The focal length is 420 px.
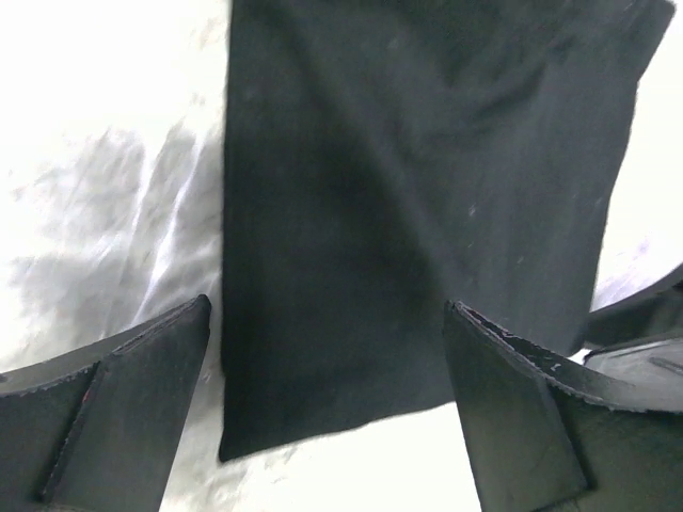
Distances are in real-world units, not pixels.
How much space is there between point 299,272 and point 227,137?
57mm

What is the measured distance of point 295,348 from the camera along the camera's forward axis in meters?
0.17

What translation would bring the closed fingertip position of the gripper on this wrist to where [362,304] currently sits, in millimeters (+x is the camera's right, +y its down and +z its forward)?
(15, 2, 28)

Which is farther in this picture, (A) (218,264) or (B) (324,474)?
(B) (324,474)

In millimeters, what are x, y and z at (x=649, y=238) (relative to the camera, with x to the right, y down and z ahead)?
(254, -17, 339)

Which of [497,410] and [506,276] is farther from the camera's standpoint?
[506,276]

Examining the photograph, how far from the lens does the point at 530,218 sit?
0.756 ft

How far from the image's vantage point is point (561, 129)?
0.23 metres

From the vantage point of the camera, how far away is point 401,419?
22.8 cm

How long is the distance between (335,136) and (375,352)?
0.309 feet

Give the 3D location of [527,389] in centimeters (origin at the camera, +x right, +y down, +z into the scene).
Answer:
(3.6, 2.5, 8.1)

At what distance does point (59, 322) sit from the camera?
130mm

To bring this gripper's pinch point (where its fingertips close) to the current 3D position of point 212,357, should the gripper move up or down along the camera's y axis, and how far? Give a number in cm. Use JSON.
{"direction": "down", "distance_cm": 2.0}

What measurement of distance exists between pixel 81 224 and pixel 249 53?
7.7cm

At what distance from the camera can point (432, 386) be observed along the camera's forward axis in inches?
8.28

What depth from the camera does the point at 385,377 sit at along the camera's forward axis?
0.19m

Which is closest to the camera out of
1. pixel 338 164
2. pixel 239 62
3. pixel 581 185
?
pixel 239 62

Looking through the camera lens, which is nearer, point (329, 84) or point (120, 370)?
point (120, 370)

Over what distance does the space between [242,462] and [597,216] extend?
0.26m

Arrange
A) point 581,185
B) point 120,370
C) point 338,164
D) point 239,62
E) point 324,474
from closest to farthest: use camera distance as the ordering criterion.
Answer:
1. point 120,370
2. point 239,62
3. point 338,164
4. point 324,474
5. point 581,185

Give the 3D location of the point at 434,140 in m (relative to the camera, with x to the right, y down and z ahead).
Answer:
(0.042, -0.052, 0.185)

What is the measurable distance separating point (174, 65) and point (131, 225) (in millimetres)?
52

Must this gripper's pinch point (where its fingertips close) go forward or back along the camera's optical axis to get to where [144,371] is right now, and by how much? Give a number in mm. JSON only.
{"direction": "back", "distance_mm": 47}

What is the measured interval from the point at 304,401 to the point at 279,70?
0.13 metres

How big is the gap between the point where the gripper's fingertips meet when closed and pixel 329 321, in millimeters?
26

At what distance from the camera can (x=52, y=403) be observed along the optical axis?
2.76 inches

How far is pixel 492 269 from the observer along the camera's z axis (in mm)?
217
